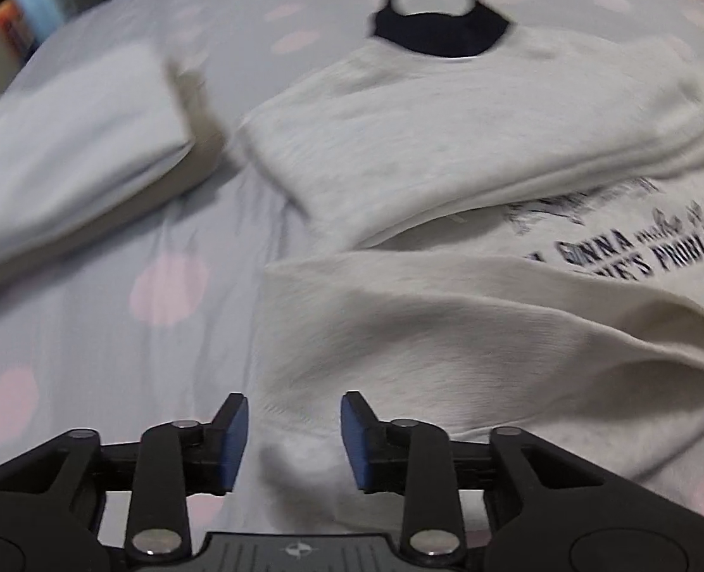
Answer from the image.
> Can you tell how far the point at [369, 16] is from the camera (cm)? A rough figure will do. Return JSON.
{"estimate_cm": 58}
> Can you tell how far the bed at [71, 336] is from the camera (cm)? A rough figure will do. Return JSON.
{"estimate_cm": 33}
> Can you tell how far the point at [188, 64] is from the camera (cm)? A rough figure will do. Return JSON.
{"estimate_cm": 60}
